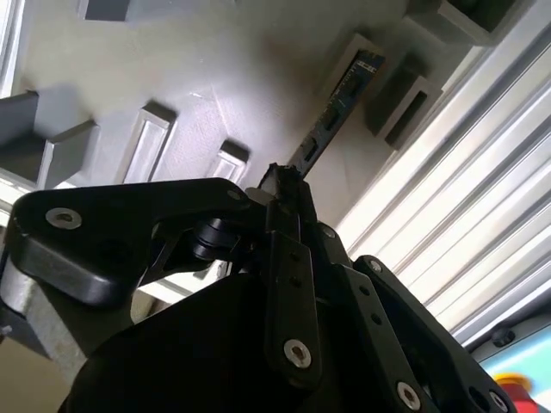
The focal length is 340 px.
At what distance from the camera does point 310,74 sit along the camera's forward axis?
0.590 ft

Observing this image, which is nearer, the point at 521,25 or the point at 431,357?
the point at 431,357

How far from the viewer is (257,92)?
0.607 feet

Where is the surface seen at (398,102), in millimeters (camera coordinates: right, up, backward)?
(61, 51, -168)

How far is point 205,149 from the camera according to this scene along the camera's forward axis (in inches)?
7.91

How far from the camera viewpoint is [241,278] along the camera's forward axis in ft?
0.281

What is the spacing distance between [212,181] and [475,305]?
24.7 cm

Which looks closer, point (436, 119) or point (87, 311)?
point (87, 311)

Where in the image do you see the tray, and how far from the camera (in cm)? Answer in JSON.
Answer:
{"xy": [259, 52], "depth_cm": 17.6}

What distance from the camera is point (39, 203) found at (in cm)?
7.2

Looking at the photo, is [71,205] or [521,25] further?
[521,25]

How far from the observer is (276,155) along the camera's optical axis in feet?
0.662

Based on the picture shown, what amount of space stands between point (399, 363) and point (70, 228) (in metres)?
0.074

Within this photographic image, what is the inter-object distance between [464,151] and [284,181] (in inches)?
4.99

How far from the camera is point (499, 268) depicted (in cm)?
24.4

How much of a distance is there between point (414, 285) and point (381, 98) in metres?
0.144

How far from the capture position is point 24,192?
9.01 inches

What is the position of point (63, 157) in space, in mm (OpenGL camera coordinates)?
(-112, 26, -179)
